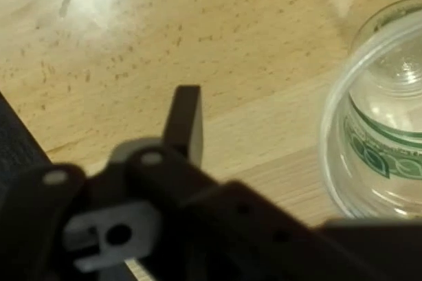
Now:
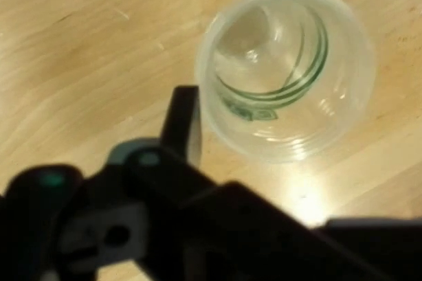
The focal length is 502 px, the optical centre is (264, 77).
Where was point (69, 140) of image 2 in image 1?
out of view
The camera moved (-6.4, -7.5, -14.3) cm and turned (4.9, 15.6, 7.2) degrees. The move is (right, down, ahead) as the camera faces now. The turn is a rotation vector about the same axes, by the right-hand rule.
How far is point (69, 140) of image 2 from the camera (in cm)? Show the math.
Match in image 1: out of view, so can't triangulate
Estimated depth ≈ 37.3 cm
